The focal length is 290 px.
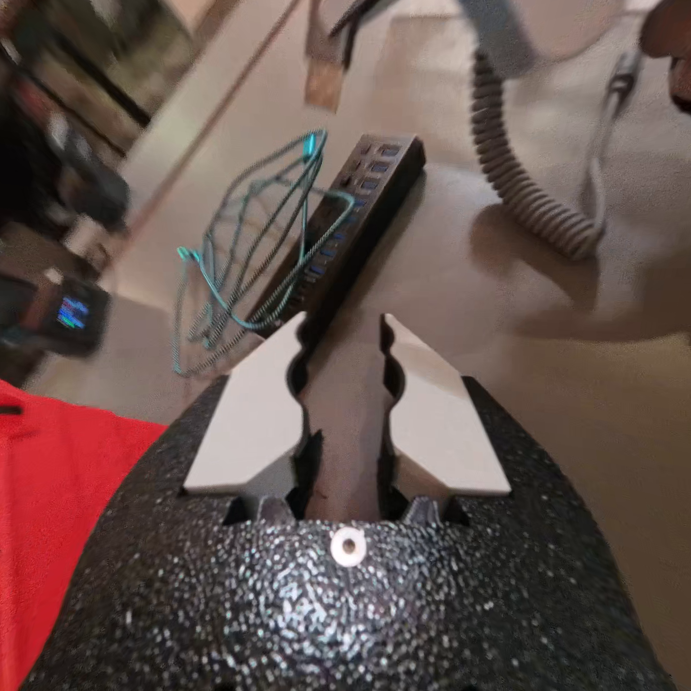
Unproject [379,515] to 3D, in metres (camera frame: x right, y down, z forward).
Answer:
(0.017, 0.087, 0.148)

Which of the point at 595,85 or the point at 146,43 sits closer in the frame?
the point at 595,85

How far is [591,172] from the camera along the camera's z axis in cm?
15.8

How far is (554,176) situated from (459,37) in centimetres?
16.9

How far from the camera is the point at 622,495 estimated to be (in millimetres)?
115

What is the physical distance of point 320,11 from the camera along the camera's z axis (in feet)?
0.28

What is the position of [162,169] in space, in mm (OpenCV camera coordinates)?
(-247, -237, 391)

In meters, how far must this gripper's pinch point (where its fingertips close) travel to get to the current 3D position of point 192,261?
0.22

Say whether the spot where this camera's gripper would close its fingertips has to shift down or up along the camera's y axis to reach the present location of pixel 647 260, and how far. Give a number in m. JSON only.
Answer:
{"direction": "up", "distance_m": 0.025}

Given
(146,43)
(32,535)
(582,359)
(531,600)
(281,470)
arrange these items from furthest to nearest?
(146,43) > (582,359) > (32,535) > (281,470) > (531,600)

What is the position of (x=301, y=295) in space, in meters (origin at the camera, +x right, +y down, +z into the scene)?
(-0.028, -0.032, 0.186)

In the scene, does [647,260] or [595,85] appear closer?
[647,260]

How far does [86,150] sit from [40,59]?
125.3cm

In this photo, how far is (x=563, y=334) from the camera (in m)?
0.14

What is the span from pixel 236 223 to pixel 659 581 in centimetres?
34.8

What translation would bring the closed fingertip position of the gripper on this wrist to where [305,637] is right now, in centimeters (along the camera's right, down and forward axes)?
(-0.6, 5.6, -11.2)

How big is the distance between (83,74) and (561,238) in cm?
423.7

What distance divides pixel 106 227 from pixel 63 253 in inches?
2.90

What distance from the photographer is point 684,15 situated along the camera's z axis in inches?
3.37

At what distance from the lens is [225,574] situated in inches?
1.81

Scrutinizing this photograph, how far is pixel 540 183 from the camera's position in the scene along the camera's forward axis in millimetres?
169

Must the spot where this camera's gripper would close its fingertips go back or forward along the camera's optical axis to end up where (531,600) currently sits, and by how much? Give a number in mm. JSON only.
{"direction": "back", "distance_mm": 108}

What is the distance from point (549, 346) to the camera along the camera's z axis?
14.1 centimetres

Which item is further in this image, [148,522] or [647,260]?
[647,260]

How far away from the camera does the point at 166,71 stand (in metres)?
2.77

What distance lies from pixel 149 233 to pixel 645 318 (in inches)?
17.46

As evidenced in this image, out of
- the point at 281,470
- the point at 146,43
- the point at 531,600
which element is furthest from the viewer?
the point at 146,43
